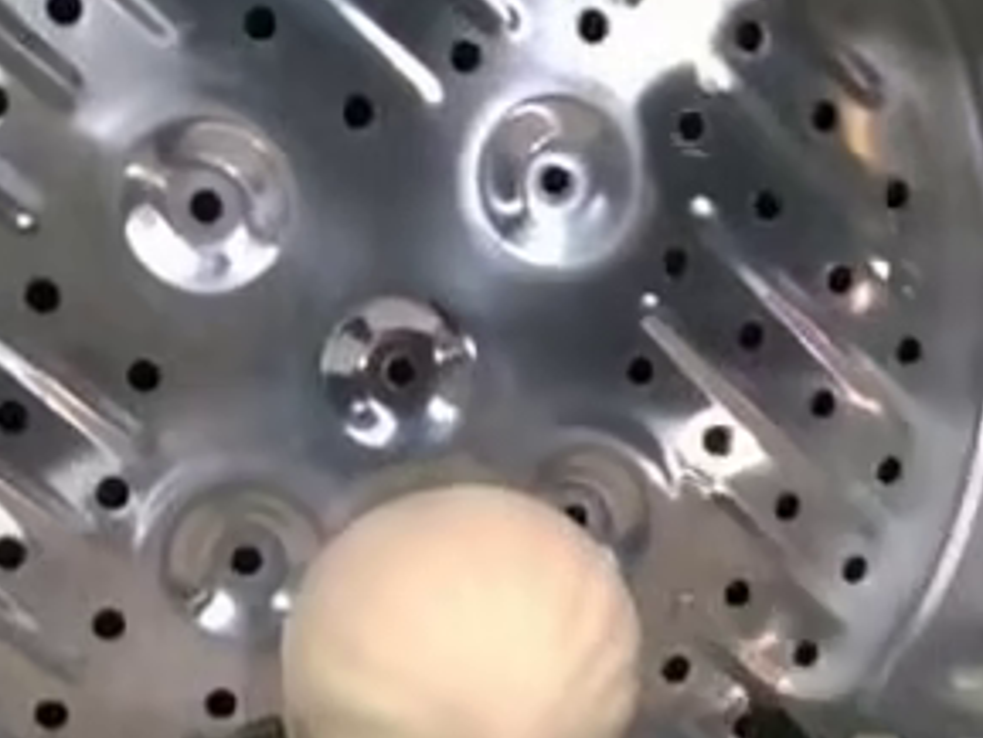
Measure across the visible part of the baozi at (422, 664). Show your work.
Physical size ≈ 6.9 cm
Opposite edges: (284, 664), (641, 664)
Size in the image = 641 − 284 = 357 px
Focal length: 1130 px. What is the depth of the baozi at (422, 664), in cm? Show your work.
Depth = focal length × physical size ÷ size in the image = 1130 × 6.9 ÷ 357 = 21.8 cm
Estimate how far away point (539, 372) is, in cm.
23.5
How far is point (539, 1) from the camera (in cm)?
22.3
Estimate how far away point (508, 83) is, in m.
0.224
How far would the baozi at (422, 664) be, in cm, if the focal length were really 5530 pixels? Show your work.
Depth = focal length × physical size ÷ size in the image = 5530 × 6.9 ÷ 357 = 106.9 cm
